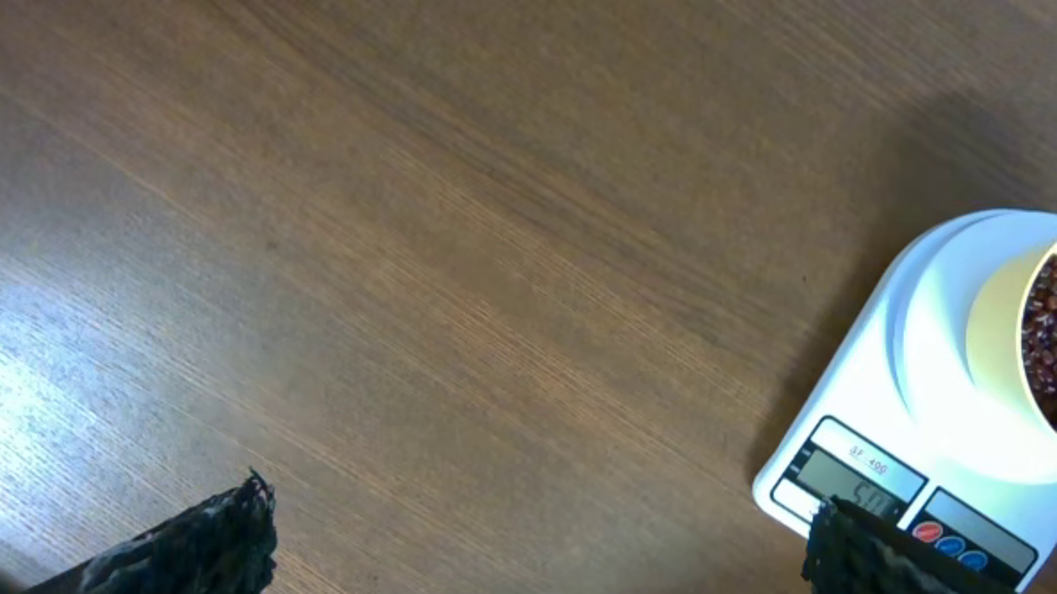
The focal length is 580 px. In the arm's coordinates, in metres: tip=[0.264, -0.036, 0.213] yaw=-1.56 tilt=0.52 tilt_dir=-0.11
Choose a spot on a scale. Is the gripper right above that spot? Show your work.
Scale: at (901, 445)
Spot straight below the gripper: (523, 408)
Error right in the image ≈ 0.202 m
Error up in the image ≈ -0.017 m
Image right, in the arm's axes = (cos(yaw), sin(yaw)) = (cos(-1.56), sin(-1.56)) = (0.011, -1.000)
Image up, in the arm's axes = (-sin(yaw), cos(yaw)) = (1.000, 0.011)
Move = error right * image right + error up * image up = 0.202 * (0.011, -1.000) + (-0.017) * (1.000, 0.011) = (-0.015, -0.202) m
New position = tip + move = (0.264, -0.036) + (-0.015, -0.202) = (0.249, -0.238) m
Length of the move = sqrt((-0.015)^2 + (-0.202)^2) = 0.203 m
Lined up (within 0.02 m)? 0.203 >= 0.02, so no
